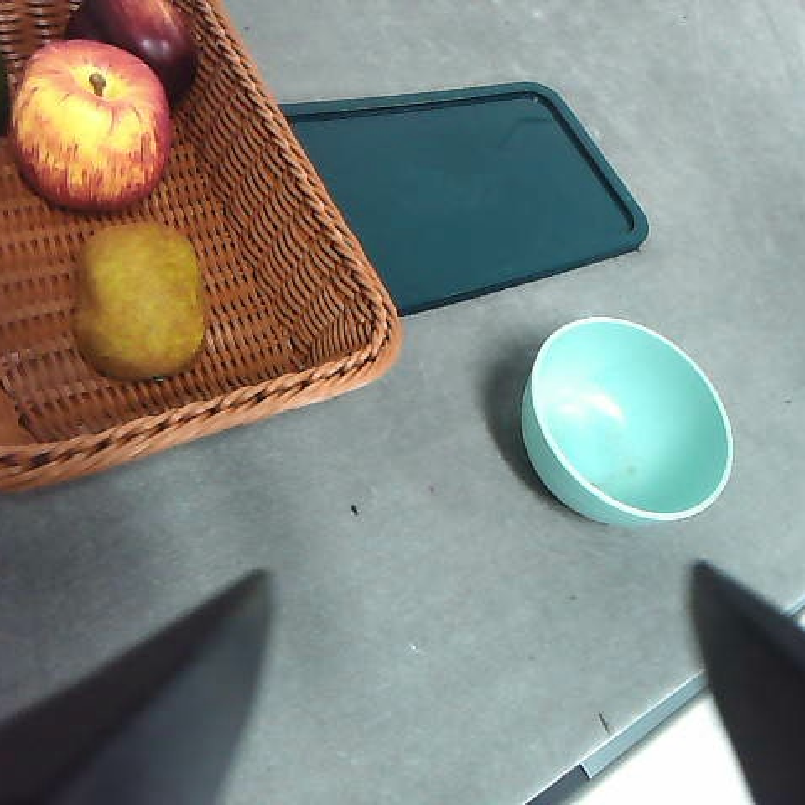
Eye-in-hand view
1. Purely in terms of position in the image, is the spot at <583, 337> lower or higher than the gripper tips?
Higher.
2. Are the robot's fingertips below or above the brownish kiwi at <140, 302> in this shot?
Below.
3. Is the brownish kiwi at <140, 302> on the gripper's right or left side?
Left.
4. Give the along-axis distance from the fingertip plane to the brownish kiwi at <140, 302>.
21.1 centimeters.
